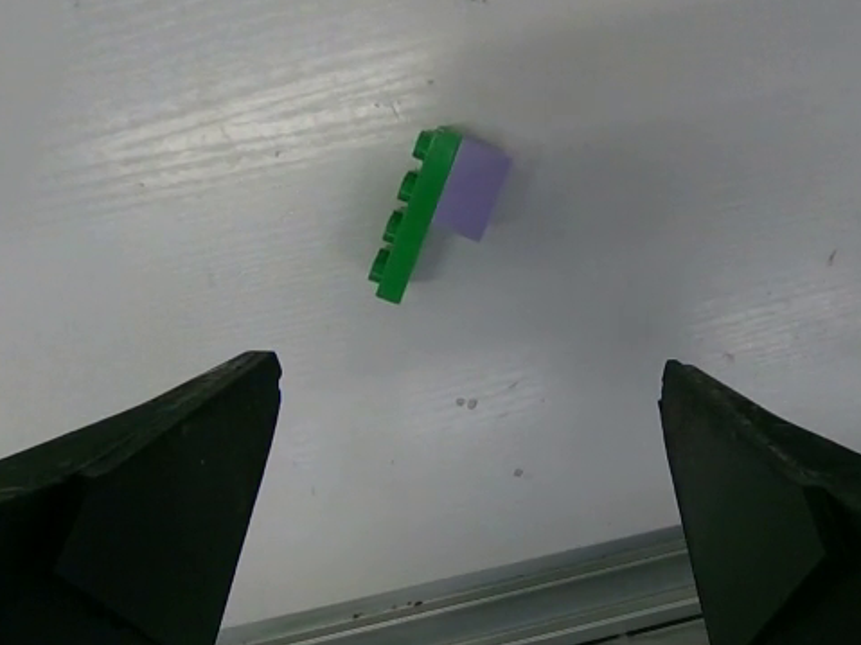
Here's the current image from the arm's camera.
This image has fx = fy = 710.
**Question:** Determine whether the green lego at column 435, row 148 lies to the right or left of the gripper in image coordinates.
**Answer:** left

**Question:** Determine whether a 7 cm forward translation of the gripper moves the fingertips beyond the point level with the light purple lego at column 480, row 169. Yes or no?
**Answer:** no

